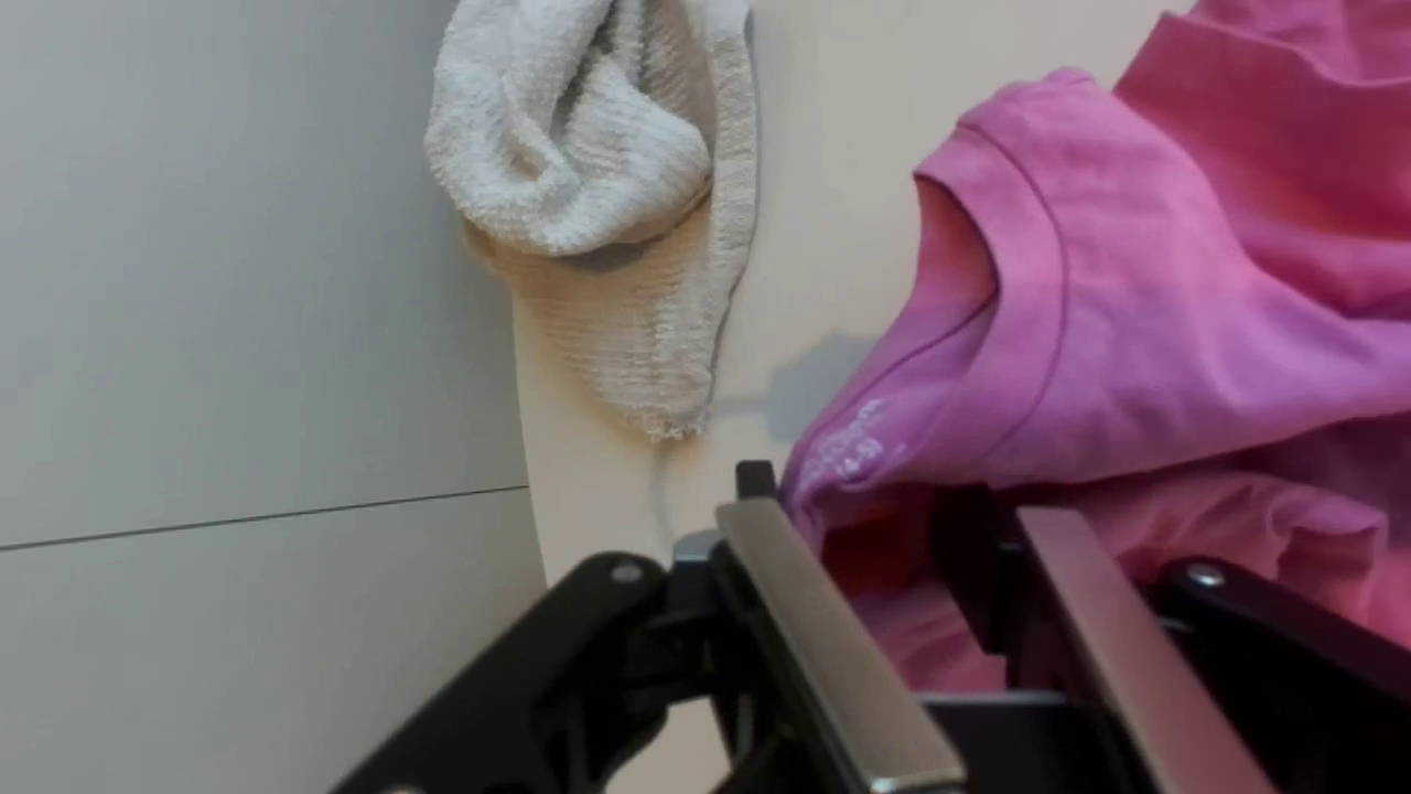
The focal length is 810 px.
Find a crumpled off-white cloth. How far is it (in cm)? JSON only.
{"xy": [595, 154], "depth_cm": 31.3}
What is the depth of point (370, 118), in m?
0.604
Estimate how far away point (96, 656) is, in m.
0.660
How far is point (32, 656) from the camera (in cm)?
62.6
